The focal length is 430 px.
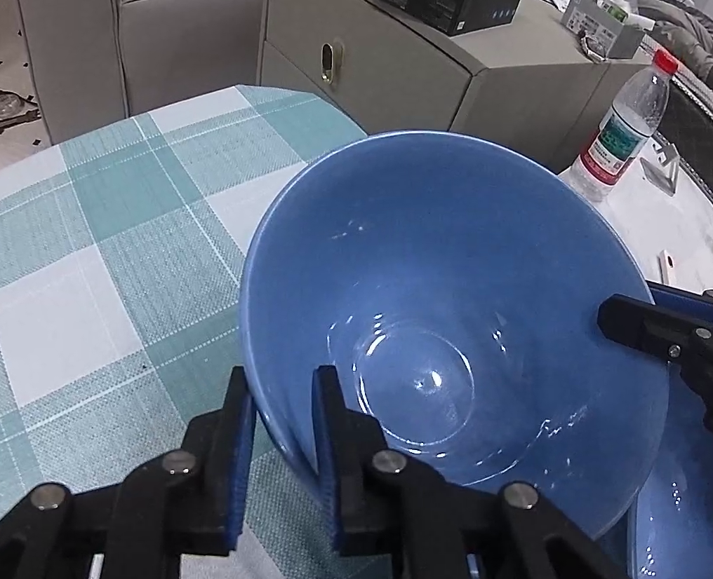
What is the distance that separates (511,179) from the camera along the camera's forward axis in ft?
0.614

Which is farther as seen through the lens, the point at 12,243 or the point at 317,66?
the point at 317,66

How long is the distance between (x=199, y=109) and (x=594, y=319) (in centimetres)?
30.1

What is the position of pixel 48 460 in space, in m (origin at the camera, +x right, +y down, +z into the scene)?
(-0.141, 0.085, 0.152)

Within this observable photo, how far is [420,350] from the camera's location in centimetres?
20.5

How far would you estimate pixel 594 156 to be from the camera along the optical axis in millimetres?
475

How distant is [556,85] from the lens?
0.460 m

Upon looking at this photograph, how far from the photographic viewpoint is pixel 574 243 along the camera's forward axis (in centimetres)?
18.4

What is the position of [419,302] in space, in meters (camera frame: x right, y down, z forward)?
(0.031, 0.006, 0.208)

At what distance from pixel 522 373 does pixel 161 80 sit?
890mm

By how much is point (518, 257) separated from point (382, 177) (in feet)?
0.256

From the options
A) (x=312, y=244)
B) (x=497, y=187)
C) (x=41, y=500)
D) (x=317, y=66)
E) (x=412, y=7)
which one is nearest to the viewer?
(x=41, y=500)

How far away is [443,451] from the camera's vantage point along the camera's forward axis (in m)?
0.185

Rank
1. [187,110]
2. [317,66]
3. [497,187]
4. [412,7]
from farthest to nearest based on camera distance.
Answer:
[317,66] → [412,7] → [187,110] → [497,187]

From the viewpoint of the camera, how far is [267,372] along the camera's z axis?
120 mm

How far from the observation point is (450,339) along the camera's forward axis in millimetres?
210

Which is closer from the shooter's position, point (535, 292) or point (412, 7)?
point (535, 292)

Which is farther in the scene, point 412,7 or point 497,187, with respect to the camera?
point 412,7

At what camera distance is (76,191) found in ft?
0.756

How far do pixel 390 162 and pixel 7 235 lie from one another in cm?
23.3

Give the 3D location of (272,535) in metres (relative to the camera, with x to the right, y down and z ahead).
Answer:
(-0.033, 0.111, 0.167)

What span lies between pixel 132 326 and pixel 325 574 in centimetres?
15.6

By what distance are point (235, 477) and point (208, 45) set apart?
90.3 cm
